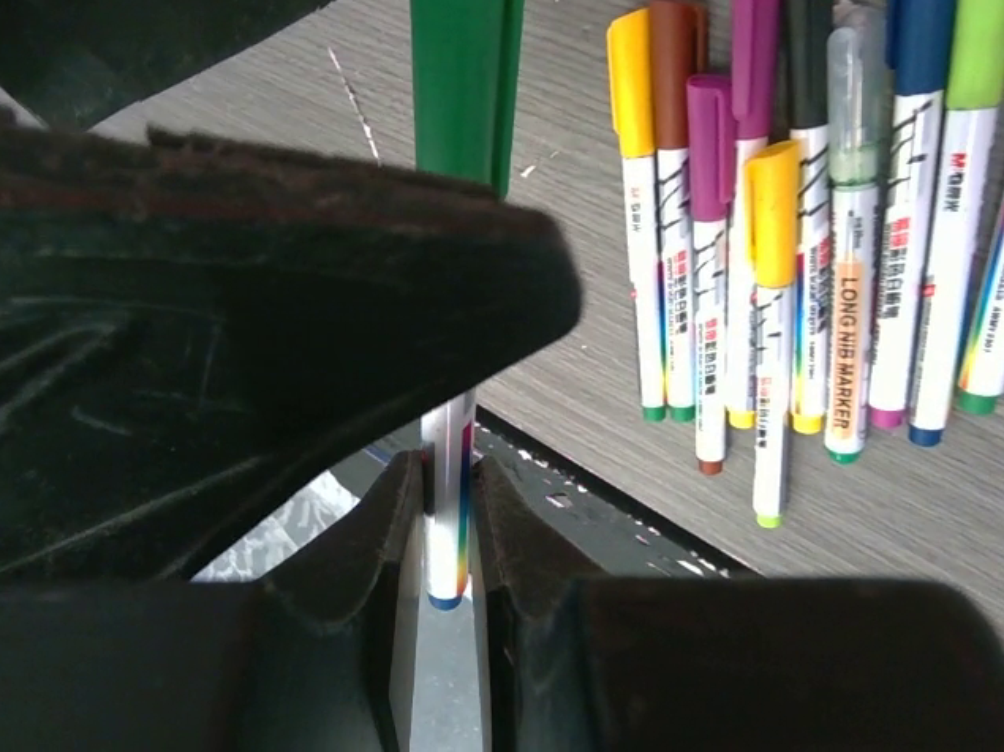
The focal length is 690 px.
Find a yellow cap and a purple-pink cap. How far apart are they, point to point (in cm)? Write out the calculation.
Yellow cap: pixel (770, 168), depth ≈ 18.9 cm
Purple-pink cap: pixel (761, 26), depth ≈ 17.9 cm
Difference across the image ≈ 3.5 cm
Depth difference = 18.9 − 17.9 = 1.0 cm
Straight-line distance = √(difference across the image² + depth difference²) = √(3.5² + 1.0²) = 3.6 cm
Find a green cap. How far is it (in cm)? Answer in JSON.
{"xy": [1000, 45], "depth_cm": 15.7}
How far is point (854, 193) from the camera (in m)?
0.186
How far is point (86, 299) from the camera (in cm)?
4.5
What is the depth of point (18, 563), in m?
0.065
